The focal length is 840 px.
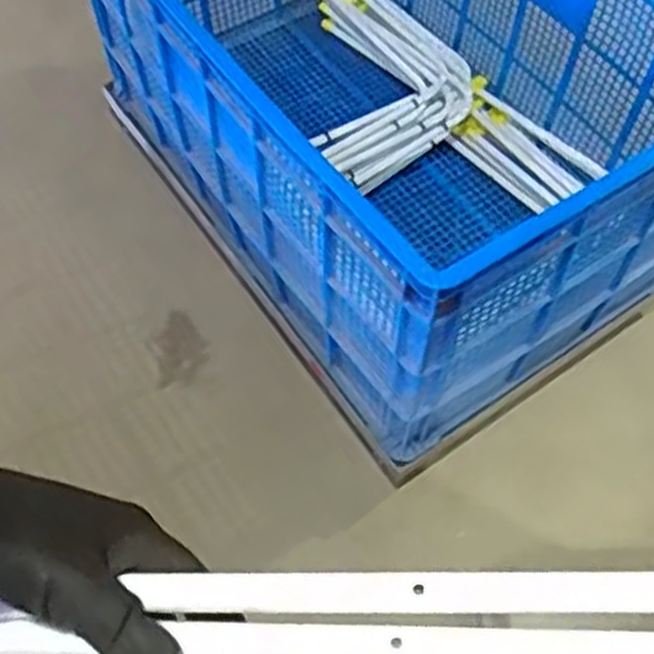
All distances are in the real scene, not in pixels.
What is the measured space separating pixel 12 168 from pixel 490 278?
4.548 ft

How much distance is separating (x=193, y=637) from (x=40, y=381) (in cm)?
135.8

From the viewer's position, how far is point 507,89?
1.730 metres

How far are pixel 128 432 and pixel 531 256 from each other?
89.9 centimetres

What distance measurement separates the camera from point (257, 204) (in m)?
1.324

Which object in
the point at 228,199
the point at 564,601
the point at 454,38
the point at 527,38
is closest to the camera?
the point at 564,601

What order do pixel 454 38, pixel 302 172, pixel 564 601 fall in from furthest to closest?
1. pixel 454 38
2. pixel 302 172
3. pixel 564 601

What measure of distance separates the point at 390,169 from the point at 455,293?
2.528 ft

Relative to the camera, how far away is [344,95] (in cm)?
190.0

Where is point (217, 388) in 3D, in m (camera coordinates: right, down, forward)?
(-0.215, 0.119, 1.667)

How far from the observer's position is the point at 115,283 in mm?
1726

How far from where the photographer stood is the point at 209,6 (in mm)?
1806

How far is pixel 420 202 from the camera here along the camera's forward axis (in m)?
1.728

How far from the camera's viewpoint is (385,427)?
137.4 cm

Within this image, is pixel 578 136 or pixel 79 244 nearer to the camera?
pixel 578 136

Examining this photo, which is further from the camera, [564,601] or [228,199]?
[228,199]

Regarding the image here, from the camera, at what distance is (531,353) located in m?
1.384

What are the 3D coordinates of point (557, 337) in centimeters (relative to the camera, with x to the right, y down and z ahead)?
(38.6, 1.7, 140.2)

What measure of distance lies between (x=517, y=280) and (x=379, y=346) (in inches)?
9.76

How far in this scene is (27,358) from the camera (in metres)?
1.667

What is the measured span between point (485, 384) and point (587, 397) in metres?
0.289

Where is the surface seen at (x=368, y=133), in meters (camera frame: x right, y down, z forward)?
(0.083, -0.385, 1.650)

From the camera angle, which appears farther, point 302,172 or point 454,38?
point 454,38
